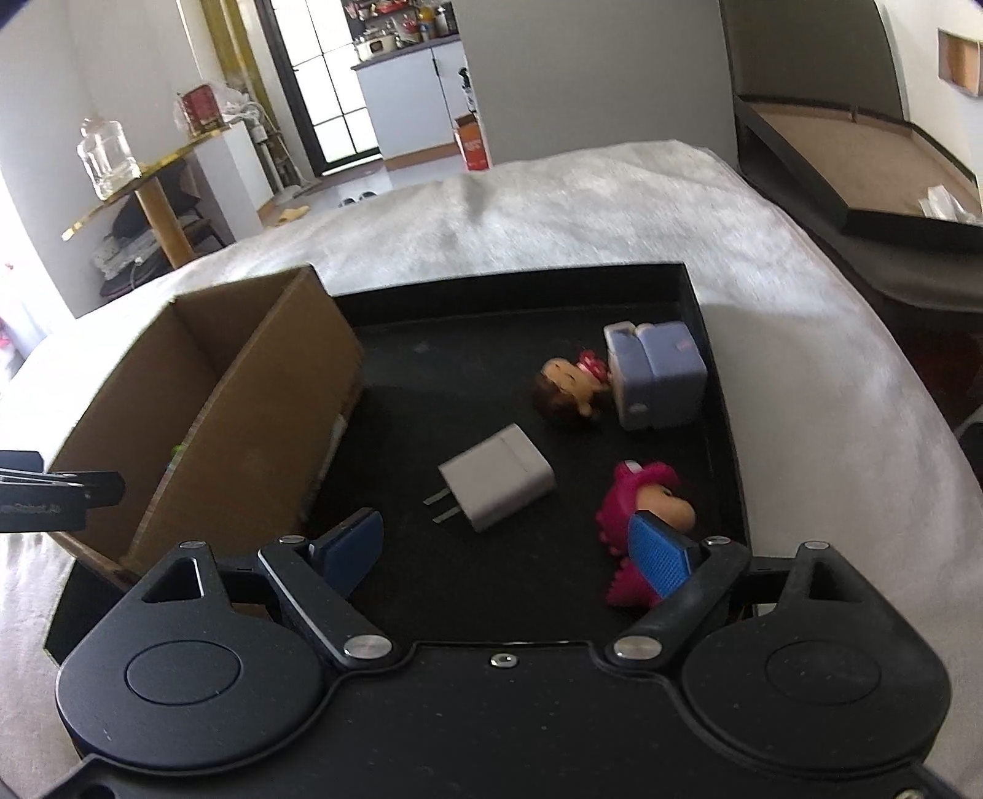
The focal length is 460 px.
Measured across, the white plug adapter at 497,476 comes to 4.5 cm.
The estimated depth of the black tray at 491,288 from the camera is 31.5 cm.
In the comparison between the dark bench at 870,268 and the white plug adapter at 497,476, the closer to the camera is the white plug adapter.
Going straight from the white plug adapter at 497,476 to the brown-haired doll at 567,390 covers 5.6 cm.
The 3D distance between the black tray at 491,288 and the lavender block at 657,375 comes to 15.2 cm.
